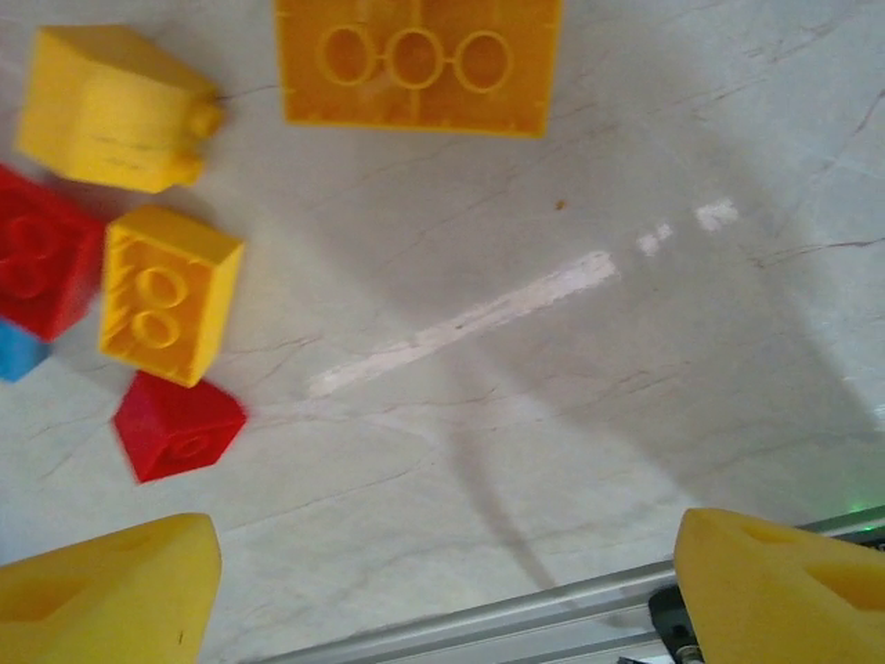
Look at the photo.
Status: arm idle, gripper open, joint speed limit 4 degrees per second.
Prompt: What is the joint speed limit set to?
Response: 4 degrees per second

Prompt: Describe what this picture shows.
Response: Colourful plastic toy bricks lie on a grey marbled surface, with two yellow gripper fingers at the bottom corners and a metal rail along the lower edge.

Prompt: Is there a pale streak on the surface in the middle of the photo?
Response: Yes, a whitish streak runs diagonally across the surface.

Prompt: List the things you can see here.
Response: Toy bricks, yellow gripper fingers, a marbled surface, a metal rail

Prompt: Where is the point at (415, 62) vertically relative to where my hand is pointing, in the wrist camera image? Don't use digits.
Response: Up: seven centimetres

